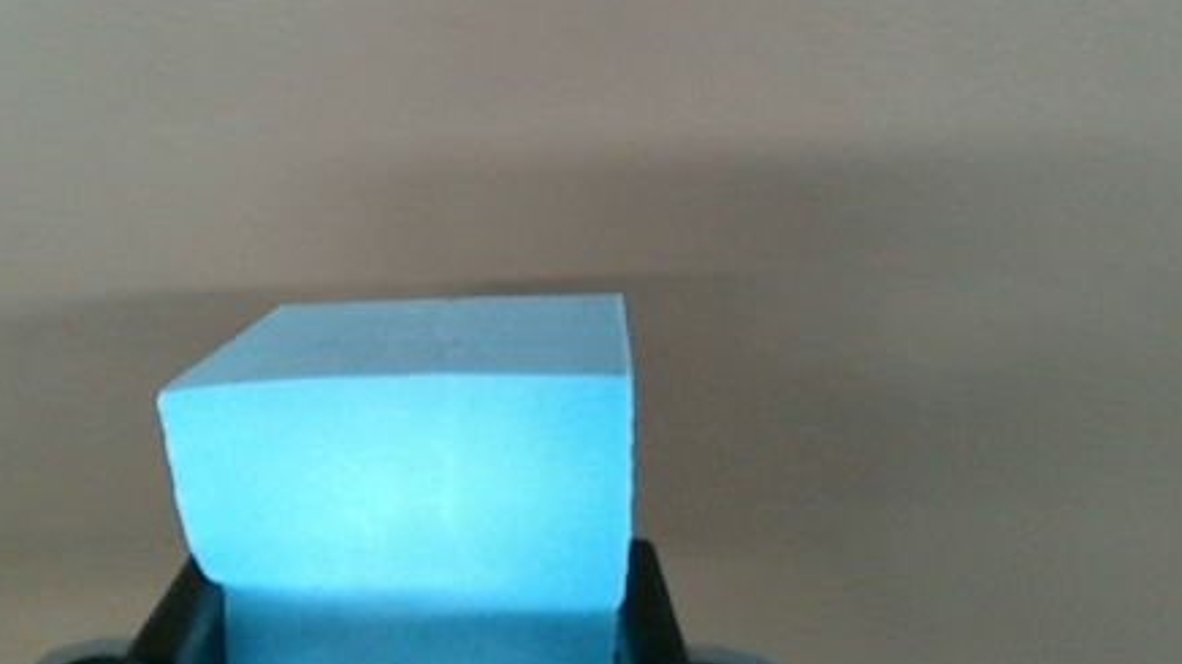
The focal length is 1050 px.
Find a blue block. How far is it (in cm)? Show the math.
Pixel: (402, 475)
Endpoints: (199, 559), (624, 559)
Apparent size = 624 - 199 = 425 px
Real size ≈ 5.6 cm
Distance from the camera = focal length * real size / apparent size = 1050 * 5.6 / 425 = 13.8 cm
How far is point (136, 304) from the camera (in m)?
0.26
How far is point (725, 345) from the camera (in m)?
0.27
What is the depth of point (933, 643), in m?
0.28
